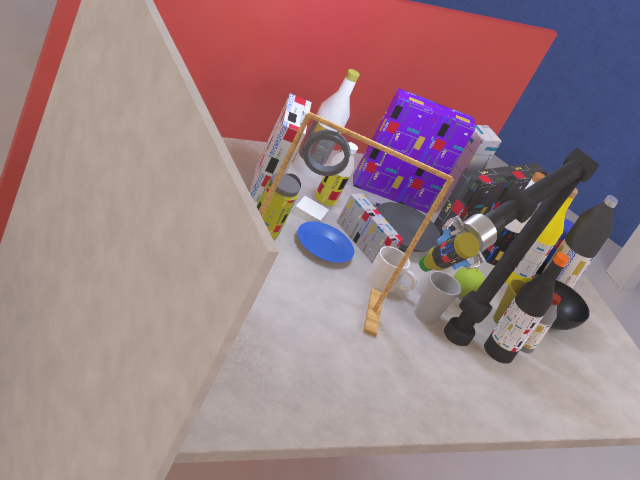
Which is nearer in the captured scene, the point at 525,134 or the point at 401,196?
the point at 401,196

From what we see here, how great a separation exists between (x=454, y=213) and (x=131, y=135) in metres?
0.997

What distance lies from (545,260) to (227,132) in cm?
90.1

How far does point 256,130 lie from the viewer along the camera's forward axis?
128.96 inches

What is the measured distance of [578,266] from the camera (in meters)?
3.040

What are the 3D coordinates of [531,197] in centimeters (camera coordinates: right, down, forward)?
(43.0, -8.6, 247.3)

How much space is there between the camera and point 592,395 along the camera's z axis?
2854 millimetres

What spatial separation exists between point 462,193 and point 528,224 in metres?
0.402

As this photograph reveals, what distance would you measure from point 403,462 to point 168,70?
1751mm

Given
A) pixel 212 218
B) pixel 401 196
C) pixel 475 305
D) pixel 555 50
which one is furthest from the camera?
pixel 555 50

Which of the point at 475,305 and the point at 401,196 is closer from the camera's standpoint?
the point at 475,305

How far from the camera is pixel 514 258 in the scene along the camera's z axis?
2.688m

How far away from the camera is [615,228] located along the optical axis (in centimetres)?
521.6

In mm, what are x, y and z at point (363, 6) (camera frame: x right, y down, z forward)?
(112, -599, 3122)

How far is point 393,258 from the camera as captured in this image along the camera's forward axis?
286.8 cm

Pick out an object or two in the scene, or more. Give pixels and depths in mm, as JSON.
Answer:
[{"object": "box", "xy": [418, 140], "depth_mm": 3063}, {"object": "bowl", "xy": [409, 225], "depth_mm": 3093}]

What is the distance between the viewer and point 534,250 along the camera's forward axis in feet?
9.888

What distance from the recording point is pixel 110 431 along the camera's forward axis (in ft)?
7.823
